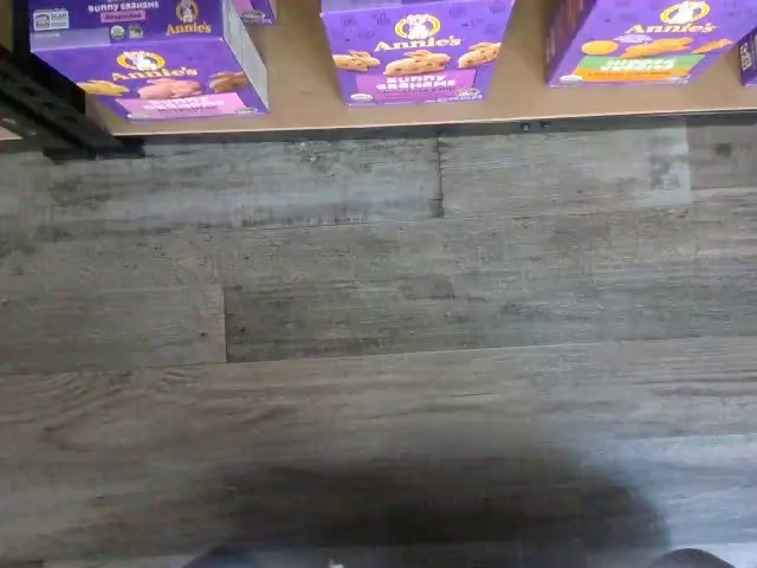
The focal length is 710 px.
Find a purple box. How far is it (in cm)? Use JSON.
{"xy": [403, 52], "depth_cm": 57.8}
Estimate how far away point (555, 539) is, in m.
0.736
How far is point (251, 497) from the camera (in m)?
0.749
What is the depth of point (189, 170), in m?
0.779
